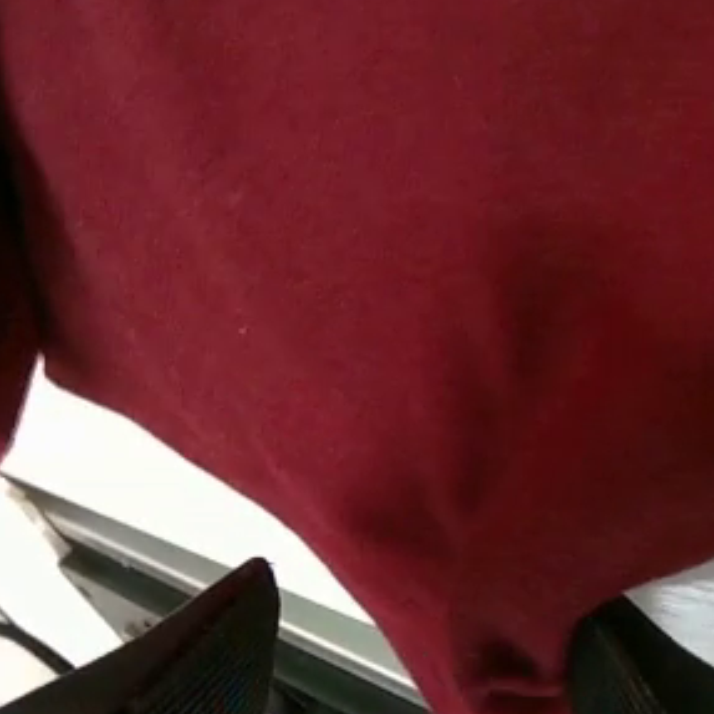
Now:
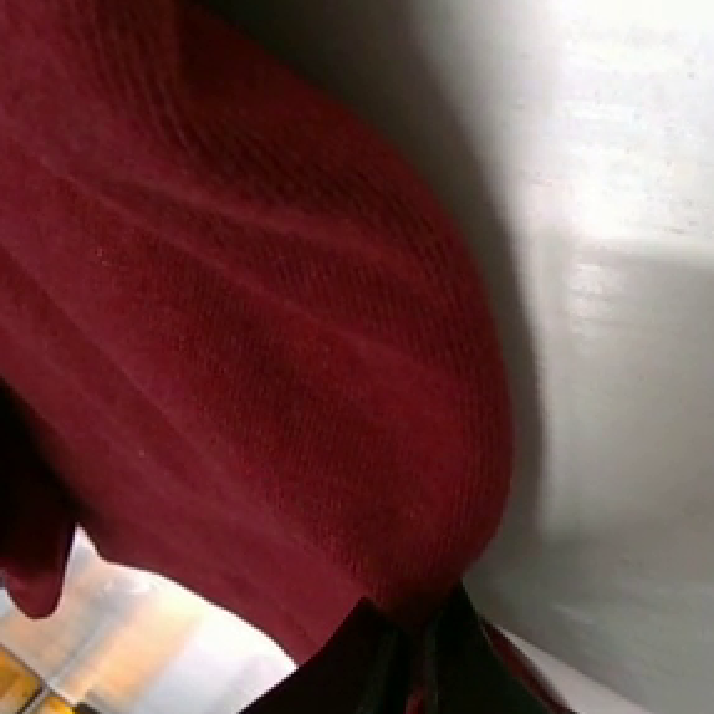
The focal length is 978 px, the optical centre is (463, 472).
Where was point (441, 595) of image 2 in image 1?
on the gripper
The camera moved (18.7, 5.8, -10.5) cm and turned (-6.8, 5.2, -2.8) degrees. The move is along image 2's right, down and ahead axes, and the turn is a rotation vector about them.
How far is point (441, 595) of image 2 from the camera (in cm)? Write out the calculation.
Same point in image 1: it moves with the camera, so can't triangulate
Estimated depth ≈ 11.8 cm
